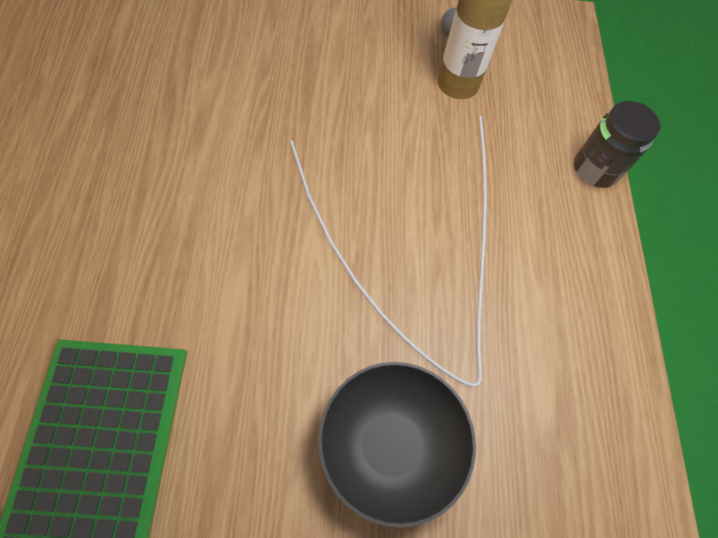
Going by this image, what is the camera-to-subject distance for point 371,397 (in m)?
0.54

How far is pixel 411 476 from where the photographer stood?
517 millimetres

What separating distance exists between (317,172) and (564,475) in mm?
438

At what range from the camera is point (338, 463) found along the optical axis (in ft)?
1.65

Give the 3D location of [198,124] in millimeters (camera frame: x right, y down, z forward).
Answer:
(-206, -187, 682)

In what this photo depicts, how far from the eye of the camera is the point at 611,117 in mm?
605

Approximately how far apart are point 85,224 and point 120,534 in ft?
1.11

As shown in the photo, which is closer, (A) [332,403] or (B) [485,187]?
(A) [332,403]

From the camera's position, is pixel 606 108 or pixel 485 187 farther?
pixel 606 108

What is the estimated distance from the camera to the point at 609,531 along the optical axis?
512 millimetres

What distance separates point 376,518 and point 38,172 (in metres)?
0.55

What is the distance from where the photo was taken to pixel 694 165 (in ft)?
6.19

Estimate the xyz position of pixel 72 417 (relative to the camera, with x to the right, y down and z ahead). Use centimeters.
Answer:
(-27.4, 14.2, 50.7)

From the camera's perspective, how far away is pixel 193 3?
0.77 m

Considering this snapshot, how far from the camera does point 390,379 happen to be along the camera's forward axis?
536mm

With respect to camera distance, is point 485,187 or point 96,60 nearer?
point 485,187

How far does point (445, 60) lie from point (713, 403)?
1394 millimetres

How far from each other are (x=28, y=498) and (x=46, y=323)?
17.5 cm

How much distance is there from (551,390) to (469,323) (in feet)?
0.36

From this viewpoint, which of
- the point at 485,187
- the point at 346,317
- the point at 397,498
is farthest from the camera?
the point at 485,187

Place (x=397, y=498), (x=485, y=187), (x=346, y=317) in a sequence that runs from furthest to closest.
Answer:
(x=485, y=187) → (x=346, y=317) → (x=397, y=498)

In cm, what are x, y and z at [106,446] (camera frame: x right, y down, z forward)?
(-23.7, 16.7, 49.8)

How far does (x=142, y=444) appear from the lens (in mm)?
501
